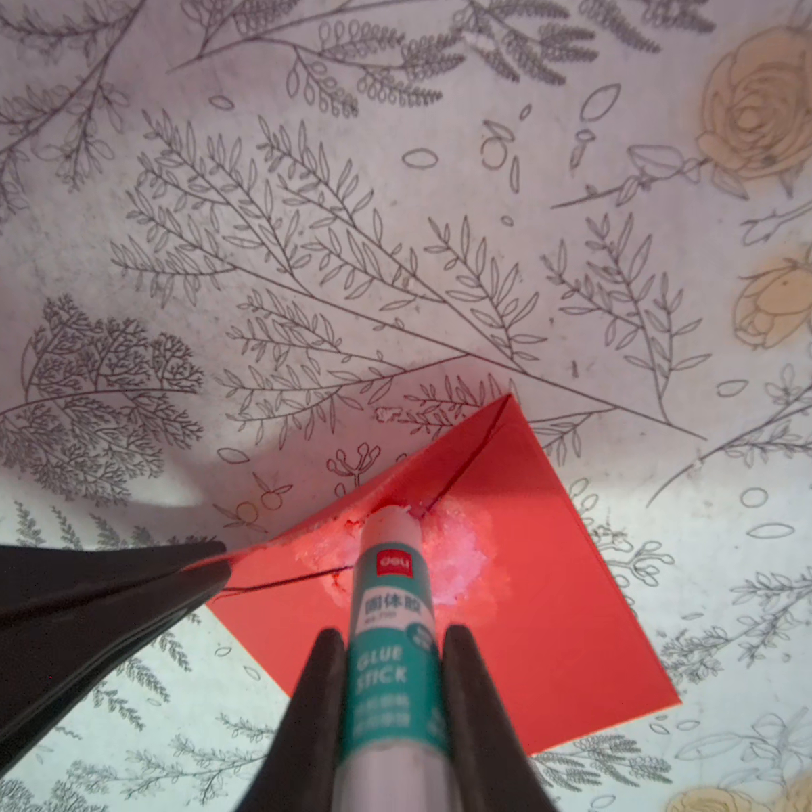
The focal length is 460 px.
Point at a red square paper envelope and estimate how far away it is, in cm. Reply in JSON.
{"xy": [522, 582], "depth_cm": 13.9}
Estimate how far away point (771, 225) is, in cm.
11.1
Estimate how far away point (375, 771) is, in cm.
6.1
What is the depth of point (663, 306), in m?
0.12
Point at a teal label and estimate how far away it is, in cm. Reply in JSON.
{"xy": [392, 697], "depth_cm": 6.8}
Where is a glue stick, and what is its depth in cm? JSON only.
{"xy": [396, 771], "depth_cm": 6.1}
